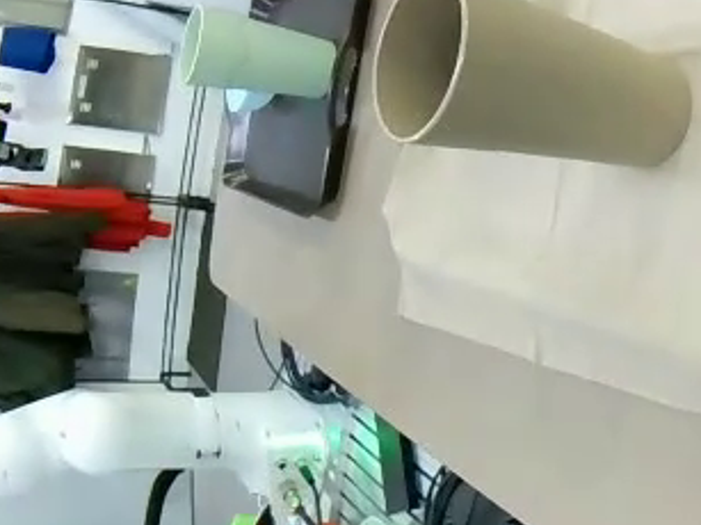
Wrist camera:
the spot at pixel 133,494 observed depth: 4.431 meters
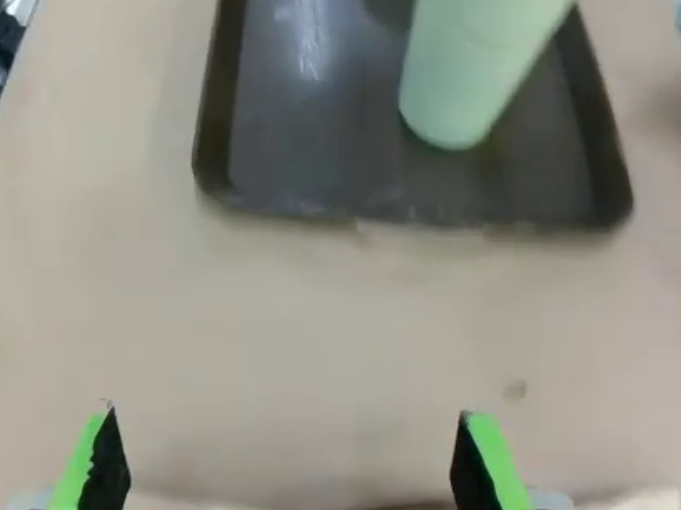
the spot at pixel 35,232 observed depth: 0.347 meters
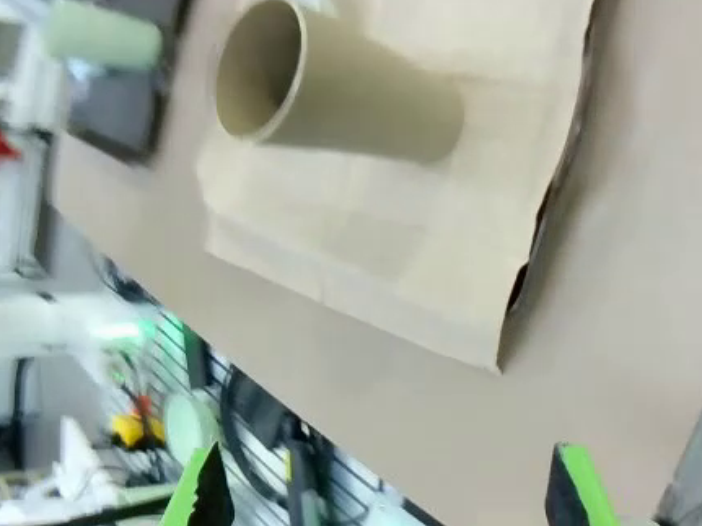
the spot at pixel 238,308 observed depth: 0.613 meters
